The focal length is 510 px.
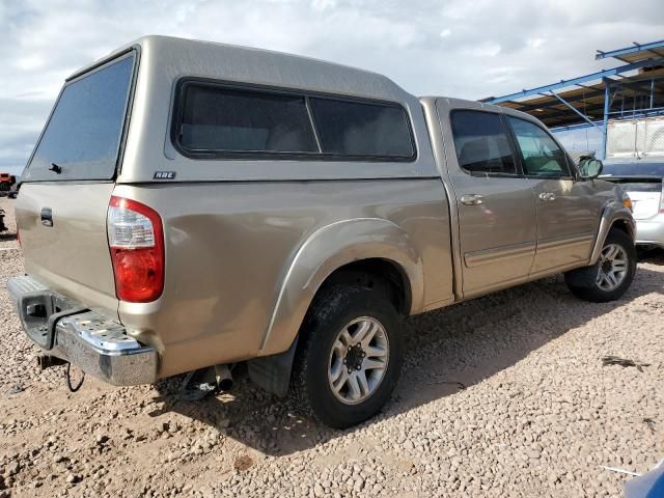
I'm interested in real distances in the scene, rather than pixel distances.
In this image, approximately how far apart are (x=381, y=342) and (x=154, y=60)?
195 centimetres

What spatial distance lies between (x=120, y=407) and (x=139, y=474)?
2.49 ft

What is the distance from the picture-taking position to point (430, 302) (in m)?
3.40

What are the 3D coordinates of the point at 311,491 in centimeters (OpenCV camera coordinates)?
(-10, 116, 244)

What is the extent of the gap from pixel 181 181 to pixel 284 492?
1534 mm

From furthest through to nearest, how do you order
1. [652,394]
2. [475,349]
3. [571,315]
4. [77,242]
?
[571,315] → [475,349] → [652,394] → [77,242]

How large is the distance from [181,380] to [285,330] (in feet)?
4.58

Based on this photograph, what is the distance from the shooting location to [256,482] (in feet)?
8.21

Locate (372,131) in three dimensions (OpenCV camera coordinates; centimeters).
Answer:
(26, -73, 319)

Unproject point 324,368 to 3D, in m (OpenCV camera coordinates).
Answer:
(-0.04, 0.64, 2.75)

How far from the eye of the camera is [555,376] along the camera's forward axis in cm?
358

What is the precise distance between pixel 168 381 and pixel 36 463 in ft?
3.35

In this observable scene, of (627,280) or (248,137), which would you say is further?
(627,280)

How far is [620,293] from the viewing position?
17.5 feet

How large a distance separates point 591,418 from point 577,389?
14.6 inches

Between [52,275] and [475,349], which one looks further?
[475,349]

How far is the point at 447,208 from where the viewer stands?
340cm

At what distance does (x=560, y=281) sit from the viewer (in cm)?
616

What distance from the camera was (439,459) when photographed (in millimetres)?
2672

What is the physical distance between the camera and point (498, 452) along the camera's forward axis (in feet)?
8.88

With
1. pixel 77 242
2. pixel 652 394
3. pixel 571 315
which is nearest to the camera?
pixel 77 242

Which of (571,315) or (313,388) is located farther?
(571,315)

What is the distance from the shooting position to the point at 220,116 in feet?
8.13
